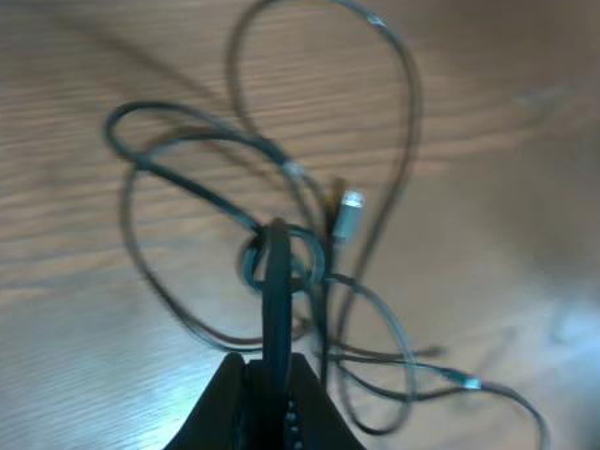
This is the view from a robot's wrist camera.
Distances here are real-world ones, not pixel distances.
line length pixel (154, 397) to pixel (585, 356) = 470 mm.
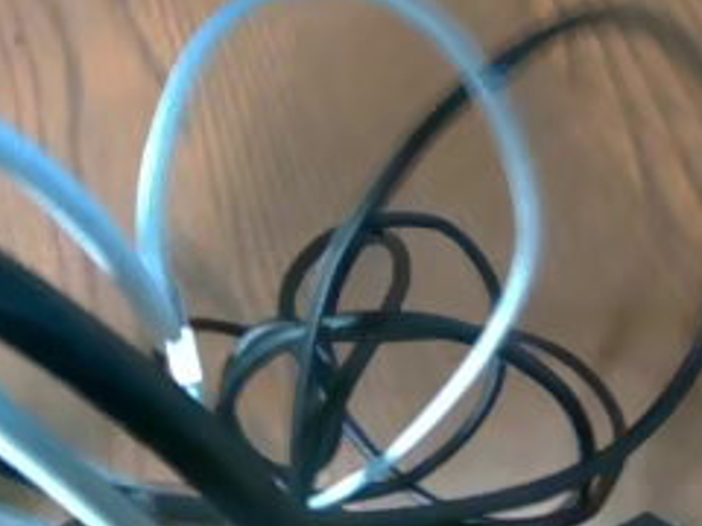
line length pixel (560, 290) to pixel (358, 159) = 126 mm.
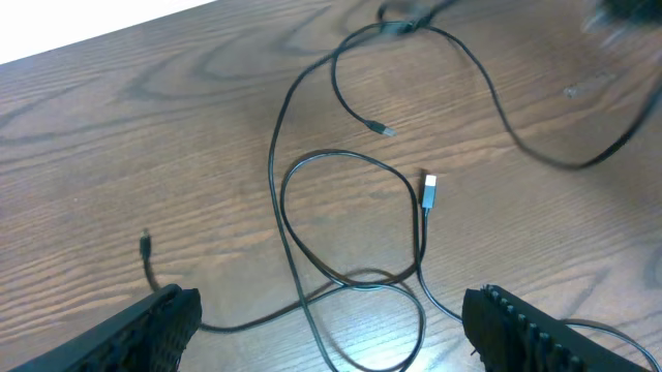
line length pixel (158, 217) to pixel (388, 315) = 296 mm.
